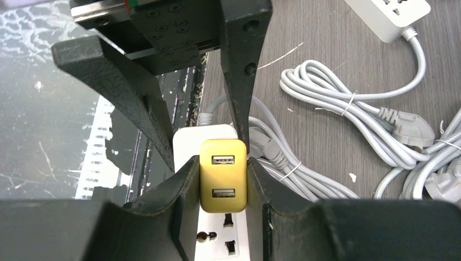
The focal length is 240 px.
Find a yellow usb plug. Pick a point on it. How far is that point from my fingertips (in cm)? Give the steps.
Where the fingertips would meet: pixel (222, 161), depth ≈ 14.9 cm
Yellow usb plug: pixel (223, 152), depth ≈ 12.7 cm
Forward = object depth − fingertip depth = 12.7 − 14.9 = -2.2 cm
Right of the fingertips ≈ 0.1 cm
Down from the fingertips ≈ -0.8 cm
Distance = √(forward² + right² + down²) = √((-2.2)² + 0.1² + (-0.8)²) = 2.3 cm
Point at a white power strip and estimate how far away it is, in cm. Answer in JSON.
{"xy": [213, 249], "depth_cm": 16.3}
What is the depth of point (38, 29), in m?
0.35
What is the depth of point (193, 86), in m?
0.31
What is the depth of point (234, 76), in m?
0.14
